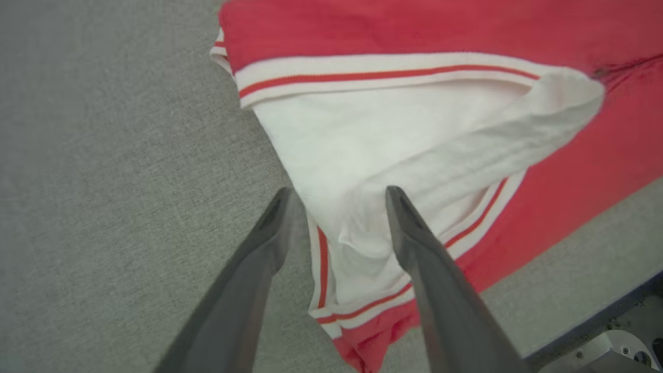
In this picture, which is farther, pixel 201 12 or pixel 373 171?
pixel 201 12

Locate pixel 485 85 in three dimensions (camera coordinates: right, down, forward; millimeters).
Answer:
(73, -49, 119)

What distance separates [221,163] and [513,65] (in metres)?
0.155

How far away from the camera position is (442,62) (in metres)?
0.120

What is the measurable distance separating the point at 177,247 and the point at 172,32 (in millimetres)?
128

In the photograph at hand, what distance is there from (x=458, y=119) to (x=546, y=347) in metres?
0.135

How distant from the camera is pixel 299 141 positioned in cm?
11.9

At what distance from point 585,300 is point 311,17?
21.2 cm

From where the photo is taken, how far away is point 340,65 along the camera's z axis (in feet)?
0.390

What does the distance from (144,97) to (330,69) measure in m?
0.112

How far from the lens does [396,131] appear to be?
0.120 metres

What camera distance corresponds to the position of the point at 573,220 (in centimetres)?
13.4

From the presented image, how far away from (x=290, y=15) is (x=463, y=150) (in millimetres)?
103

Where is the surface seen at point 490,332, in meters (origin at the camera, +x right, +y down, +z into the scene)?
(0.034, 0.032, 0.055)

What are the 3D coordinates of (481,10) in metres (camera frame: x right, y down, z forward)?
(0.079, -0.093, 0.128)

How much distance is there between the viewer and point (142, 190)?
0.458 feet

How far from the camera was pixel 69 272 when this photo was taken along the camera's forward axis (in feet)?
0.451

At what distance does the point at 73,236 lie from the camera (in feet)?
0.457

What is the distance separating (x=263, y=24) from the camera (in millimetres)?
117

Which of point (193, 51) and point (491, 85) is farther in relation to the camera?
point (193, 51)
